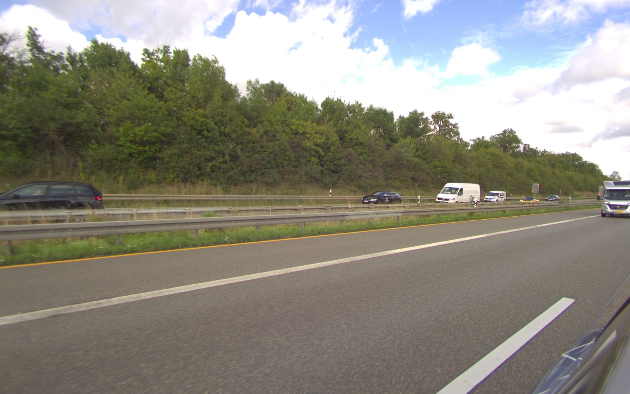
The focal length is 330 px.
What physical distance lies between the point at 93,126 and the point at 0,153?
6054mm

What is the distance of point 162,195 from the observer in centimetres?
2139

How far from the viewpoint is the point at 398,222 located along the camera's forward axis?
15.2 metres

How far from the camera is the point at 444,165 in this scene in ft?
173

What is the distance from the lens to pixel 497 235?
11.7 meters

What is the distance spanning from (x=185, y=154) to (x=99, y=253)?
18.2 m

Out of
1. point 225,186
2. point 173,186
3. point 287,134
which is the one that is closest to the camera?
point 173,186

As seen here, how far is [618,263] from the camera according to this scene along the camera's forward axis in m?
7.14

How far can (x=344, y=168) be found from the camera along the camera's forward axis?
122 ft

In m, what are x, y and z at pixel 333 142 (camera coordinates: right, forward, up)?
(2.45, 35.25, 5.33)

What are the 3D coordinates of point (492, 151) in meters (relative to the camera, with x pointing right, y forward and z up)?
(40.01, 71.95, 8.84)

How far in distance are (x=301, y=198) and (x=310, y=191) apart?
96.8 inches

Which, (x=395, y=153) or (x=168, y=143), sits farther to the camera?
(x=395, y=153)

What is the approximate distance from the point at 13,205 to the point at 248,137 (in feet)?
64.9

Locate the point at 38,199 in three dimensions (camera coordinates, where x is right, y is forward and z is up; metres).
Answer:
(-10.03, 12.00, -0.22)

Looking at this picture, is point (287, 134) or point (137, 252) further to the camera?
point (287, 134)

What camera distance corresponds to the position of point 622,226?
15471mm

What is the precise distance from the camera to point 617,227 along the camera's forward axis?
15.3 m

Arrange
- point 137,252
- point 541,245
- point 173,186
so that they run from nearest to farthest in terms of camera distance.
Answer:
point 137,252 < point 541,245 < point 173,186

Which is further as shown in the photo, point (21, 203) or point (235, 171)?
point (235, 171)

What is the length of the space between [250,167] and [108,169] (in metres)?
11.0

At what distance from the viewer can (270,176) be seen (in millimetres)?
29987

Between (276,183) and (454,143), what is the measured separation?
4255 centimetres
